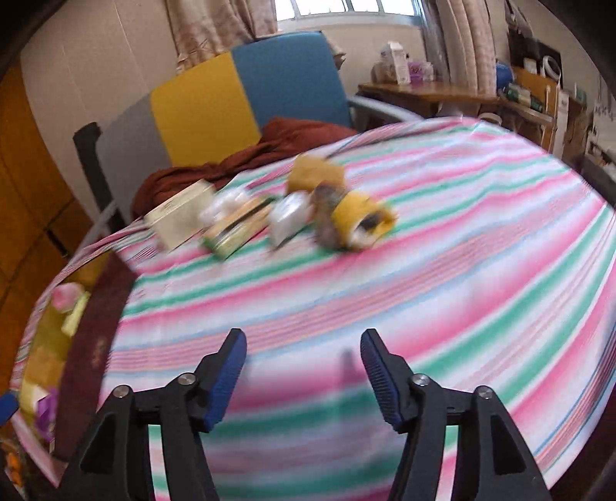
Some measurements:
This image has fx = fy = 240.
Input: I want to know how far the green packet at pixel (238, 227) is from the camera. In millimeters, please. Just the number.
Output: 249
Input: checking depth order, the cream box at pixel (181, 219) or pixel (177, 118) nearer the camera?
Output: cream box at pixel (181, 219)
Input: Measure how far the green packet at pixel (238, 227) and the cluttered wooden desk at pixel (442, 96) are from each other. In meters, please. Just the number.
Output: 0.874
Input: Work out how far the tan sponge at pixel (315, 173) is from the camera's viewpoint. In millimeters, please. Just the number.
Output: 261
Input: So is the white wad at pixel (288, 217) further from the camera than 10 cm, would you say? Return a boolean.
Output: true
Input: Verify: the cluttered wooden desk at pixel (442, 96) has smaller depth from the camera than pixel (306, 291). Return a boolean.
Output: false
